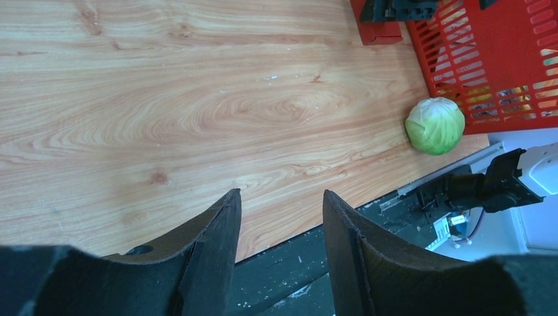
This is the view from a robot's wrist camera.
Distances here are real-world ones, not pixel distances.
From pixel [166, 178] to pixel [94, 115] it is 8.9 cm.
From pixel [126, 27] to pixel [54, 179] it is 16.7 cm.
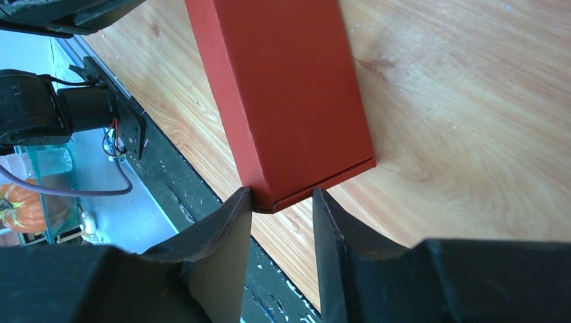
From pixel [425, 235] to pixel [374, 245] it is 11.9 cm.
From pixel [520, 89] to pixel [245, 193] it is 13.0 cm.
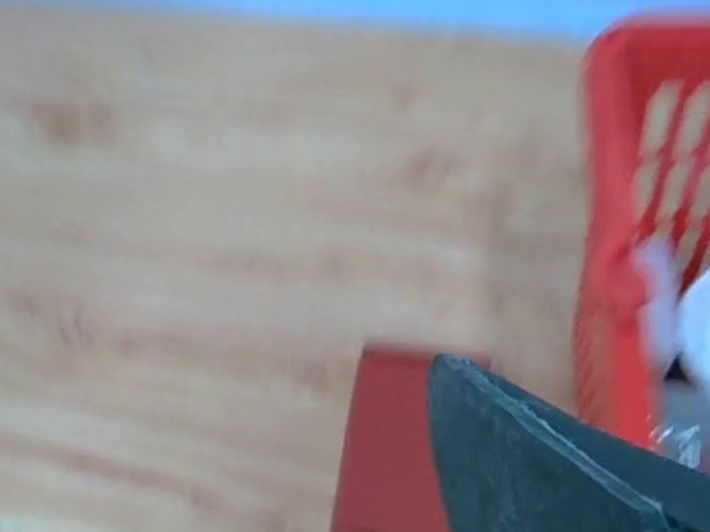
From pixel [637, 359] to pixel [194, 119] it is 47.4 cm.
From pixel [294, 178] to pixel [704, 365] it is 32.2 cm.
